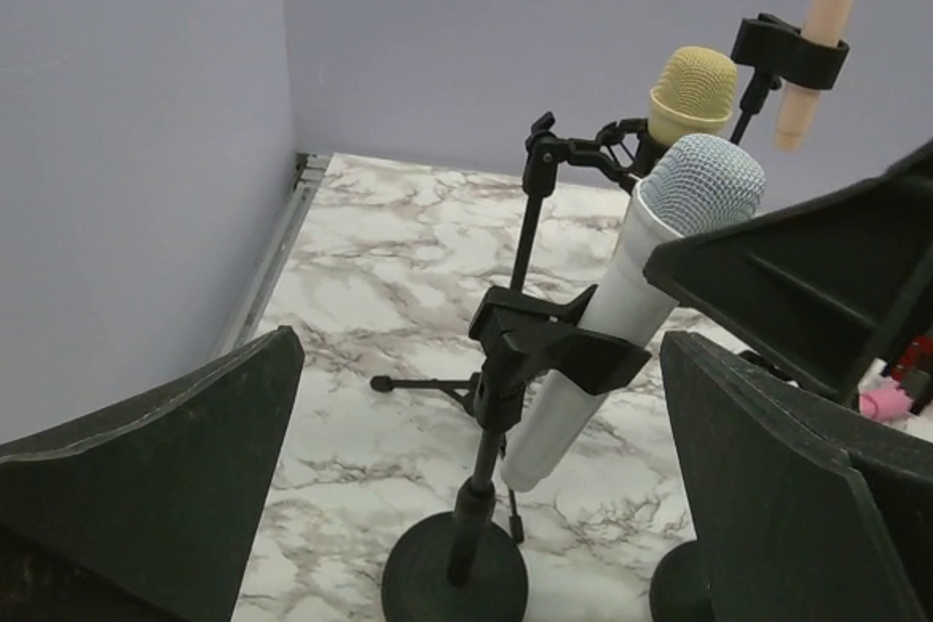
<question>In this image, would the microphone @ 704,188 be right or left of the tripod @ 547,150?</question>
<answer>Right.</answer>
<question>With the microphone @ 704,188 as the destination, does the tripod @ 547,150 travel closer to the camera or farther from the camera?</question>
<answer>Closer.</answer>
